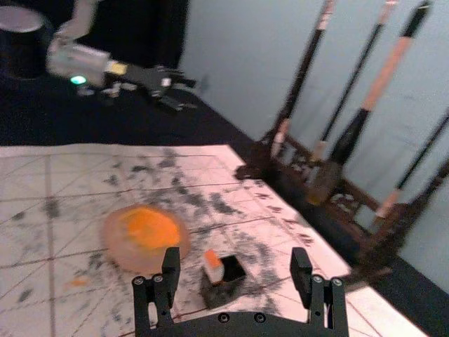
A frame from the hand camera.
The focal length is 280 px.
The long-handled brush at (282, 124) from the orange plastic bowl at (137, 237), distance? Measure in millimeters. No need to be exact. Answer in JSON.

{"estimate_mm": 288}

